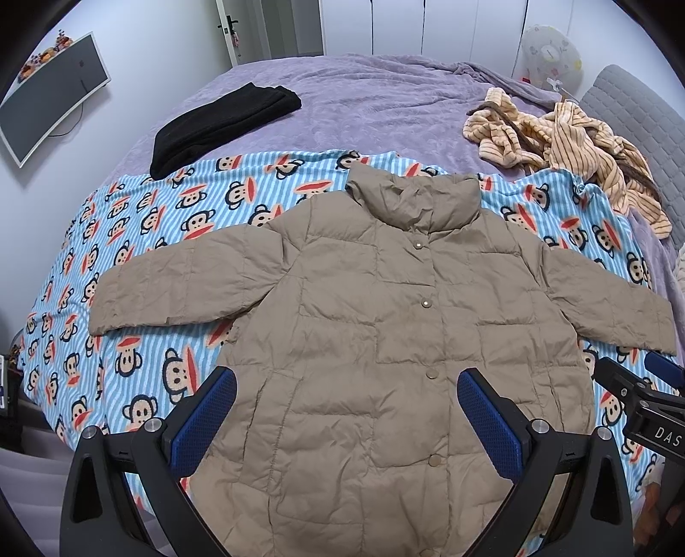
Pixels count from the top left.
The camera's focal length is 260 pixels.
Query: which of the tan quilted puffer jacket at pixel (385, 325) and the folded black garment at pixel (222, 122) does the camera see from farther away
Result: the folded black garment
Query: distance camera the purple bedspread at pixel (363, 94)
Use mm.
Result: 672 millimeters
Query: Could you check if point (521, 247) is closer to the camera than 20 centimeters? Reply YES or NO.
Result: NO
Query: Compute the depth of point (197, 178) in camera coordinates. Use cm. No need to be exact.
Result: 50 centimeters
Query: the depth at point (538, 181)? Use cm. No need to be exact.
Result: 43 centimeters
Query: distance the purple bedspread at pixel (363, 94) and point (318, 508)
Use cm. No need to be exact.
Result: 99 centimeters
